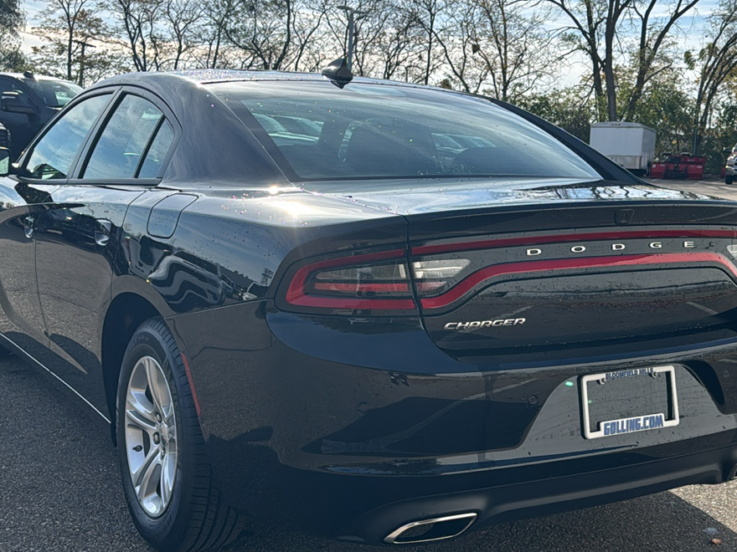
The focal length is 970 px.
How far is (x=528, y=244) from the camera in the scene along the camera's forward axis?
2361 mm

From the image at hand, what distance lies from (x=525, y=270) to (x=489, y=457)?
1.51 ft

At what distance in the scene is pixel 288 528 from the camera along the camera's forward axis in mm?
2483

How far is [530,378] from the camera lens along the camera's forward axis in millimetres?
2327

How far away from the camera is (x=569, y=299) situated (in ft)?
7.90

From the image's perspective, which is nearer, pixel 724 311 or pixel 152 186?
pixel 724 311

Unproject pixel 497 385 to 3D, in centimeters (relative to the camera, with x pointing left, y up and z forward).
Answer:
(-31, -26, 230)

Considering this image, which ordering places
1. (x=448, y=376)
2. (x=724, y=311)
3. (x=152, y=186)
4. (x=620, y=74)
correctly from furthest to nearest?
(x=620, y=74) → (x=152, y=186) → (x=724, y=311) → (x=448, y=376)

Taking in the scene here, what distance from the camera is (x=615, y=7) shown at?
4407 centimetres

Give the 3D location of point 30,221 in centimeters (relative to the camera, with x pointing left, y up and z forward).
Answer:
(138, 22, 409)

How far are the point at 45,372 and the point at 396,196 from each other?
7.22 ft

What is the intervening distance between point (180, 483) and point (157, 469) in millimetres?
313

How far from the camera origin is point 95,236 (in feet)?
11.0

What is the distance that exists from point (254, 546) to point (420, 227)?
4.26 feet

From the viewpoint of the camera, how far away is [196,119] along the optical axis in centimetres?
325

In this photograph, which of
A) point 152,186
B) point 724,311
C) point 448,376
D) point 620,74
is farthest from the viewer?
point 620,74

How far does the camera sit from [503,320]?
235 centimetres

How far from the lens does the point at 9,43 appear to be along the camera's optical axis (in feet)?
187

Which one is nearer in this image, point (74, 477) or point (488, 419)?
point (488, 419)

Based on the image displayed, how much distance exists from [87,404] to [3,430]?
760 millimetres

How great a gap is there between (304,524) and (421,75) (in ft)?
172

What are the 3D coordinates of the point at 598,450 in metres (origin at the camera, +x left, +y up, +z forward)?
(-0.58, -0.44, 2.42)

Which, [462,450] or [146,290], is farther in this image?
[146,290]
